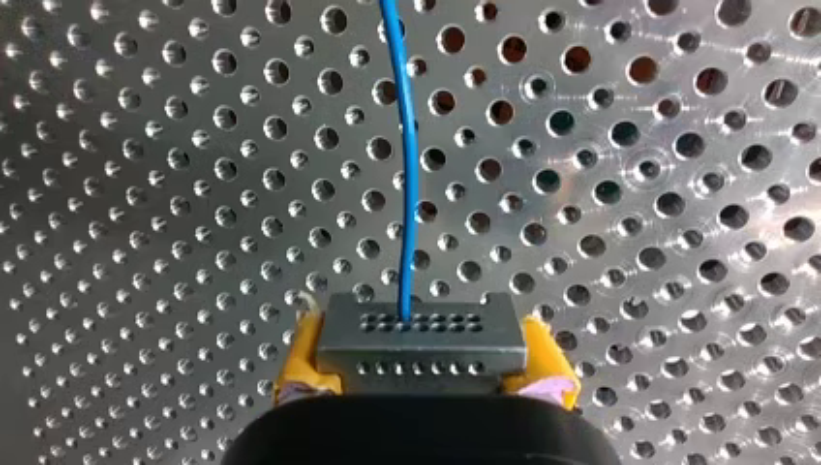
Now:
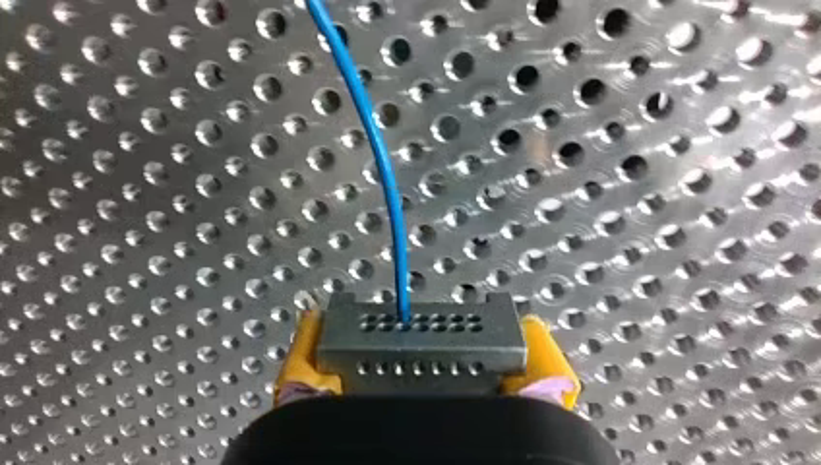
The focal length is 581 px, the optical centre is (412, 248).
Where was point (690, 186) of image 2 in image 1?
out of view
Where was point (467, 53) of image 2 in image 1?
[806, 219]
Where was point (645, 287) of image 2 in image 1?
out of view
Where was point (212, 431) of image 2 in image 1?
out of view
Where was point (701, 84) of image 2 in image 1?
out of view
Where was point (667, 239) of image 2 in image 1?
out of view
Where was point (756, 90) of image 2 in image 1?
out of view
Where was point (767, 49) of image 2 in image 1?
out of view
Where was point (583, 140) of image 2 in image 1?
out of view
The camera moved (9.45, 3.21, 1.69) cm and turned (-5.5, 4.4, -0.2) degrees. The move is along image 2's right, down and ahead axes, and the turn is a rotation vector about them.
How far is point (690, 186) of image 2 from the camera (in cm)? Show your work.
In image 1: out of view, so can't triangulate
Depth ≈ 18.5 cm
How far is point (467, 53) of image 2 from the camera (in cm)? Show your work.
In image 1: (806, 219)
Lens distortion: small
With the camera's turn undone = (806, 219) rotated by (5.5, -4.4, 0.2) degrees = (747, 167)
Parallax in x = 747 - 467 = 280 px
Pixels from centre = 747 - 412 = 335 px
Depth = (focal length × move right - pixels from centre × move ahead) / parallax = (581 × 9.45 - 335 × 1.69) / 280 = (5490.45 - 566.15) / 280 = 4924.3 / 280 = 17.6 cm
